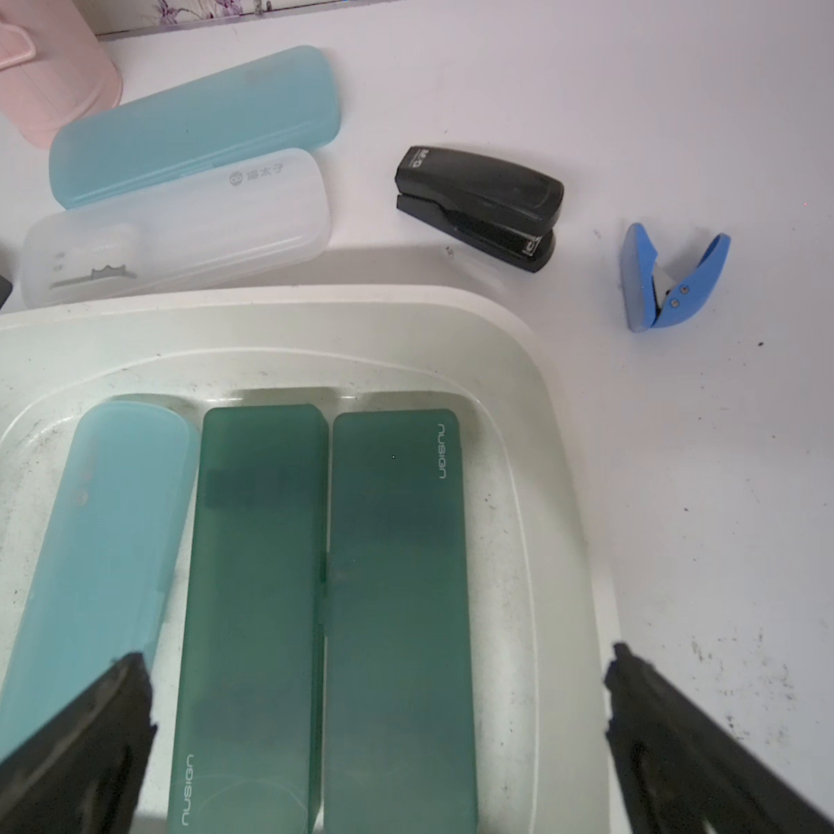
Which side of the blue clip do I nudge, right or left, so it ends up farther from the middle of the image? left
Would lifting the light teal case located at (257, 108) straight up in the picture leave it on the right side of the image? no
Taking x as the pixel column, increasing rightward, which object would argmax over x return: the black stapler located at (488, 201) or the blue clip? the blue clip
